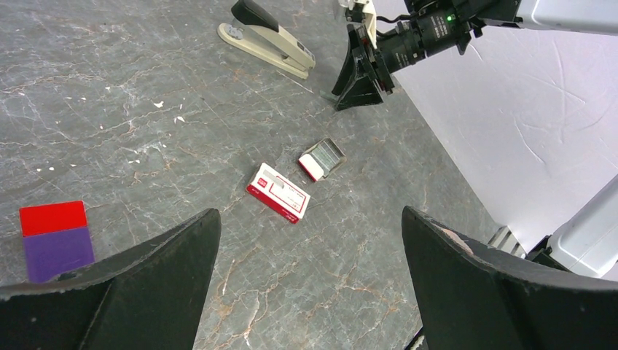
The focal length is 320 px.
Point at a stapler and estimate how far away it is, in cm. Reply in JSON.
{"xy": [253, 33], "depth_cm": 48.0}
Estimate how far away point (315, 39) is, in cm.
62.4
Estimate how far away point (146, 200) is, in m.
0.270
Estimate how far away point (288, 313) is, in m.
0.294
